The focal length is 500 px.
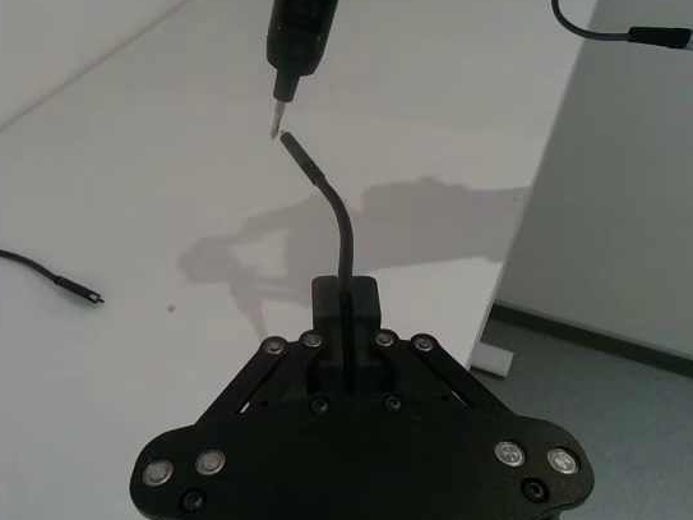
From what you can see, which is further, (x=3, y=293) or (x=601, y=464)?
(x=601, y=464)

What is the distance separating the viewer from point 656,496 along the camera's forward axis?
917 millimetres

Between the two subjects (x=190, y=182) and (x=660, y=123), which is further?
(x=660, y=123)

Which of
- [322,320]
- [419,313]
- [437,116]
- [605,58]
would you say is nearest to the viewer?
[322,320]

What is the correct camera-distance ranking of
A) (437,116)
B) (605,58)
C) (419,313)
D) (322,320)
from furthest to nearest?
(605,58) → (437,116) → (419,313) → (322,320)

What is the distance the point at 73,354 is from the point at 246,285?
0.360ft

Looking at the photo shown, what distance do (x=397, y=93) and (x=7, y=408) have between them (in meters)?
0.378

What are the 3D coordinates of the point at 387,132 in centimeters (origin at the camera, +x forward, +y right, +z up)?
(41.5, 3.3, 10.5)

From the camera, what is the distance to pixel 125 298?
317 mm

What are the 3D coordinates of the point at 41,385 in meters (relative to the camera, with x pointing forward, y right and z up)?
(0.278, -0.174, -0.071)

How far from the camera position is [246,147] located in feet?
1.377

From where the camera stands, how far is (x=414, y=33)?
535mm

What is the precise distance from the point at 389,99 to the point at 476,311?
24.1 cm

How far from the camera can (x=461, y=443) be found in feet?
0.342

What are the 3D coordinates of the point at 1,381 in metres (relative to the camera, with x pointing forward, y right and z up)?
(0.281, -0.199, -0.070)

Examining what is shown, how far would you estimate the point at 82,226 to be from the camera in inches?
14.40

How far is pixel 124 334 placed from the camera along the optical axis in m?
0.298

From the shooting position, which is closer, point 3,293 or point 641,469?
point 3,293

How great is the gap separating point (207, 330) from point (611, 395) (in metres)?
1.016

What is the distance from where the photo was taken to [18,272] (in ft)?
1.106

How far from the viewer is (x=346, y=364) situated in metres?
0.145

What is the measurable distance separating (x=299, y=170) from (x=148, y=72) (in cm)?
25.9

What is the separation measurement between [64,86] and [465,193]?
1.462 ft
